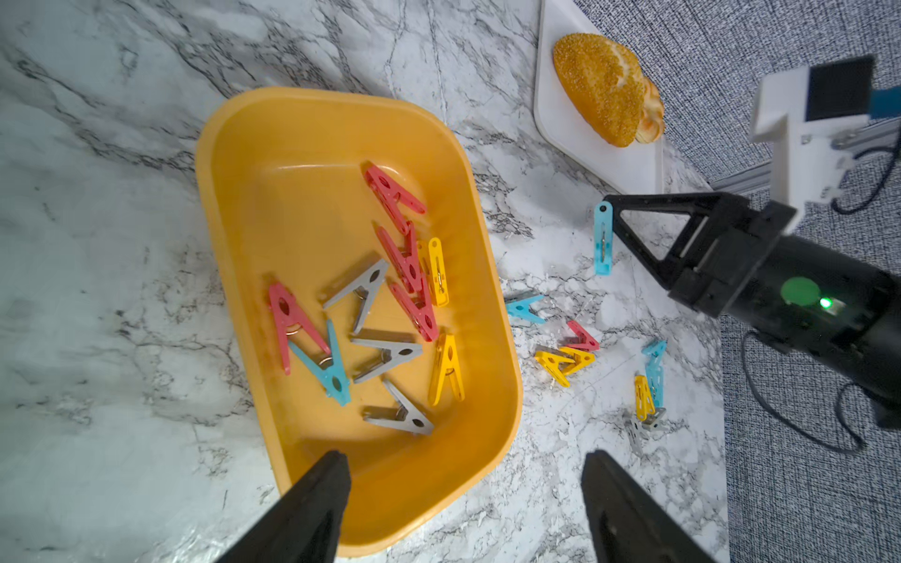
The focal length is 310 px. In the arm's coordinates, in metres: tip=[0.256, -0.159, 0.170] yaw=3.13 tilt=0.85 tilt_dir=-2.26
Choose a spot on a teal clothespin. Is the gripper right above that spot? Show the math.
Teal clothespin: pixel (603, 239)
Going straight down, the gripper lands at: (333, 396)
Gap right in the image ≈ 0.179 m
Gap up in the image ≈ 0.110 m
Image right, in the arm's axes = (cos(yaw), sin(yaw)) = (cos(3.13), sin(3.13)) = (-1.000, 0.012)
Image up, in the arm's axes = (-sin(yaw), cos(yaw)) = (-0.012, -1.000)
Move = gap right × image right + gap up × image up = 0.179 × (-1.000, 0.012) + 0.110 × (-0.012, -1.000) = (-0.180, -0.108) m
New position = tip + move = (0.256, -0.159) + (-0.180, -0.108) = (0.076, -0.267) m
Length of the move = √((-0.180)² + (-0.108)²) = 0.210 m
Lined up (within 0.02 m)? 0.210 ≥ 0.02, so no
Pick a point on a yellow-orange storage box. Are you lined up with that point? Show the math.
Yellow-orange storage box: pixel (209, 194)
Going straight down, the gripper lands at: (333, 396)
Gap right in the image ≈ -0.073 m
Gap up in the image ≈ 0.096 m
Image right, in the arm's axes = (cos(yaw), sin(yaw)) = (cos(3.13), sin(3.13)) = (-1.000, 0.012)
Image up, in the arm's axes = (-sin(yaw), cos(yaw)) = (-0.012, -1.000)
Move = gap right × image right + gap up × image up = -0.073 × (-1.000, 0.012) + 0.096 × (-0.012, -1.000) = (0.072, -0.097) m
New position = tip + move = (0.256, -0.159) + (0.072, -0.097) = (0.328, -0.256) m
Length of the move = √(0.072² + (-0.097)²) = 0.121 m
Lined up (within 0.02 m)? 0.121 ≥ 0.02, so no
